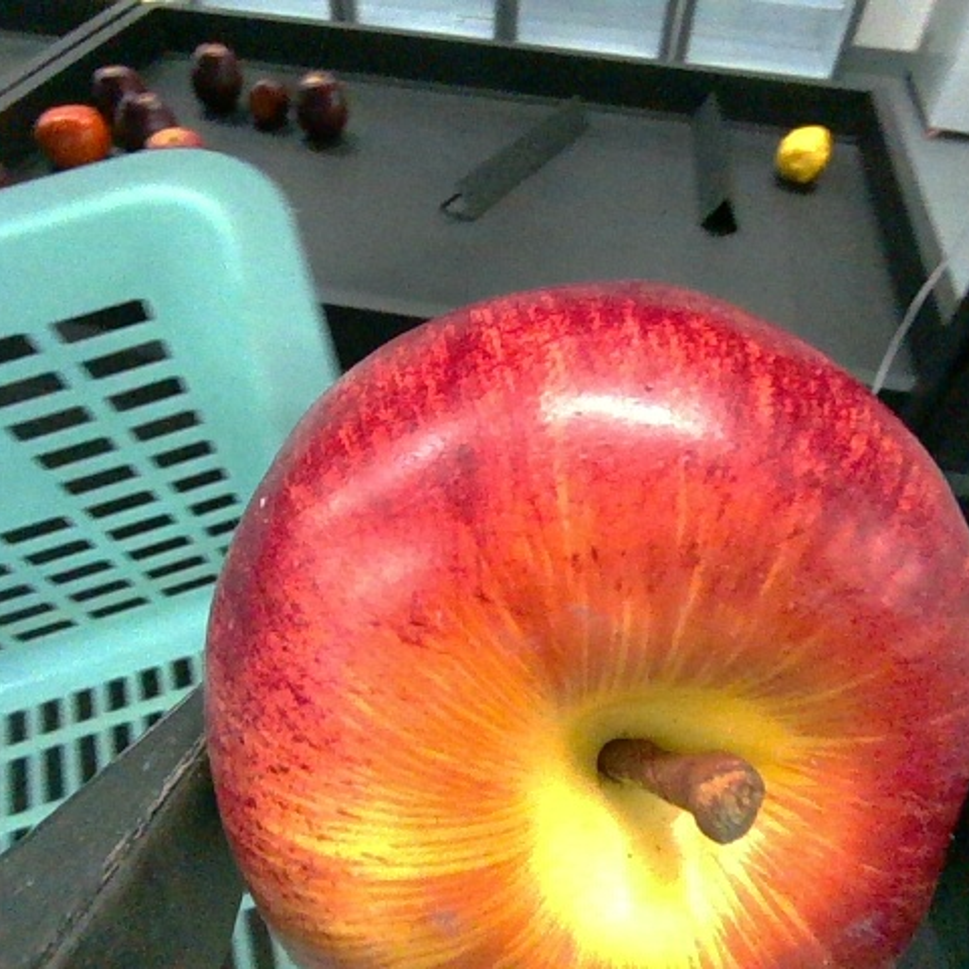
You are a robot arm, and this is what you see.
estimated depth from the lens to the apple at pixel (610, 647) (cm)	6
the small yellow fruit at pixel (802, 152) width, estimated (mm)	74
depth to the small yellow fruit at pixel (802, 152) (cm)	109
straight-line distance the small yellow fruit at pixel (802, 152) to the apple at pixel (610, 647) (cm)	119
